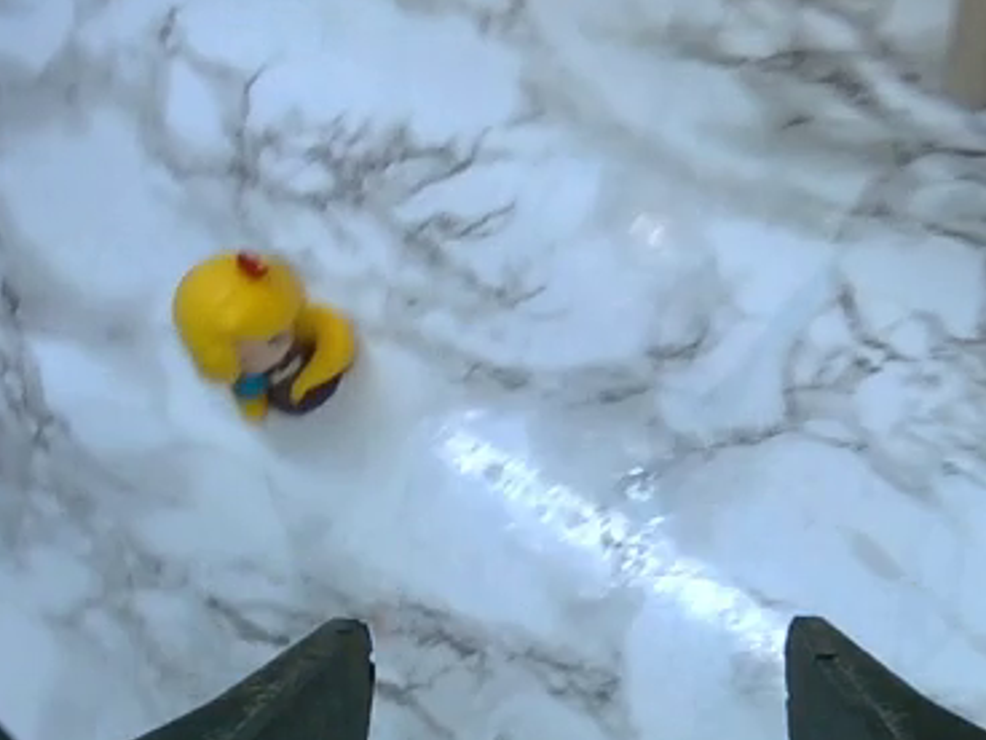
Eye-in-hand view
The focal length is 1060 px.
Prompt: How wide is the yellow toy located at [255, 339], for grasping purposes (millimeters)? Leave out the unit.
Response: 33

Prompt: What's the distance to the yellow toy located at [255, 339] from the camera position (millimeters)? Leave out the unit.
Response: 278

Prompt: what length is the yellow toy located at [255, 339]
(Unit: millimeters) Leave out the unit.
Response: 54

